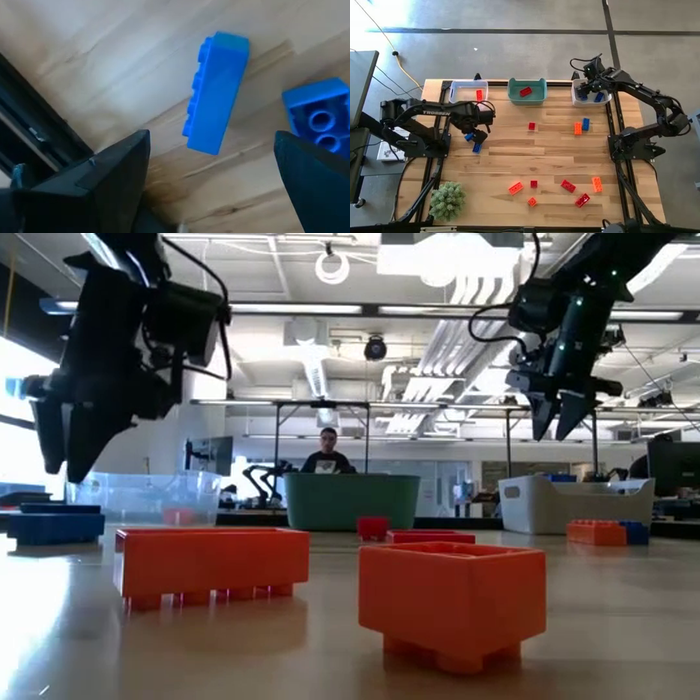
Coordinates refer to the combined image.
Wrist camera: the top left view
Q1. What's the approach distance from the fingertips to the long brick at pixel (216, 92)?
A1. Roughly 0.020 m.

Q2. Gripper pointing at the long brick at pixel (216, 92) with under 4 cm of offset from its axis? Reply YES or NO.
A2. YES

